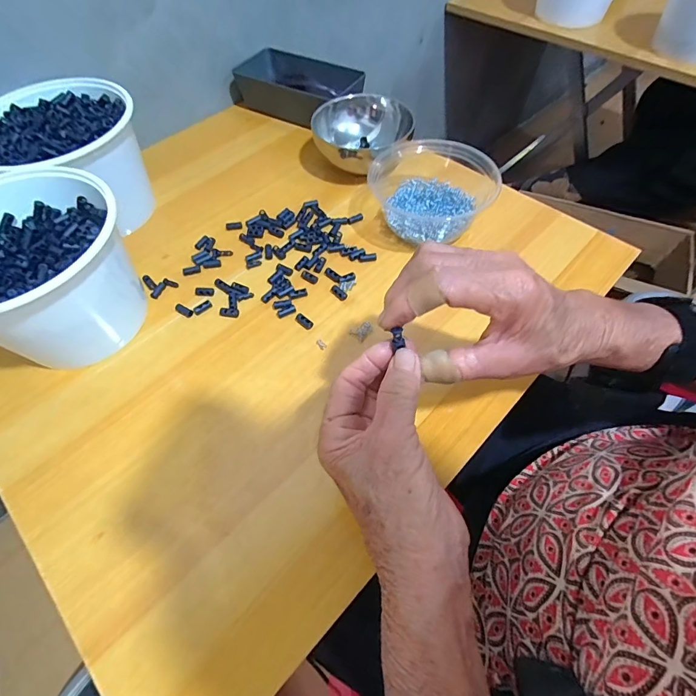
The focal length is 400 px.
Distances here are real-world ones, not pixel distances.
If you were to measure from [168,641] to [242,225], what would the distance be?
398 millimetres

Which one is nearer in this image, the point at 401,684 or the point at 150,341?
the point at 401,684

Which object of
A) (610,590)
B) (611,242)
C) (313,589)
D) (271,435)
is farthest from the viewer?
(611,242)

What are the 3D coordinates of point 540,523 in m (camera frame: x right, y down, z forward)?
(0.141, 0.129, 0.291)

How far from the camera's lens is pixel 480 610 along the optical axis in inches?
11.75

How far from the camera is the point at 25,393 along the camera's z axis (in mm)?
367

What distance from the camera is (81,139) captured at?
0.401m

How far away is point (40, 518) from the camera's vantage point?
304mm

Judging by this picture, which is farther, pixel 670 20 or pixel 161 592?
pixel 670 20

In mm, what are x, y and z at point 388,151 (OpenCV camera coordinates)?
(49, -233, 471)

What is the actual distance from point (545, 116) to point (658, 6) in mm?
622

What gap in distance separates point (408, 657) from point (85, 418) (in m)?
0.318

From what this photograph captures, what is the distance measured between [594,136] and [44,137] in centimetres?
173.0

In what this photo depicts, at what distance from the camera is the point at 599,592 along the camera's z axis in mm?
238

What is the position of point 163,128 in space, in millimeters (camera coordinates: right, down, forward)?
(-267, -317, 573)

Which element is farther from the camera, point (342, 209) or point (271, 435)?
point (342, 209)

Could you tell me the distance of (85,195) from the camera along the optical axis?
0.367 metres

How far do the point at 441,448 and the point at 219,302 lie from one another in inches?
10.27

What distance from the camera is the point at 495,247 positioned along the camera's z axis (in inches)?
18.08

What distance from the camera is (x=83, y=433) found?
1.117ft

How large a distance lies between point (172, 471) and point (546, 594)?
0.929 feet

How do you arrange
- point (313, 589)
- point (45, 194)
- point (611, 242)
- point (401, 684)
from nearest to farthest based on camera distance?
point (401, 684)
point (313, 589)
point (45, 194)
point (611, 242)

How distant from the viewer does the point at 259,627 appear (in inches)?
10.42
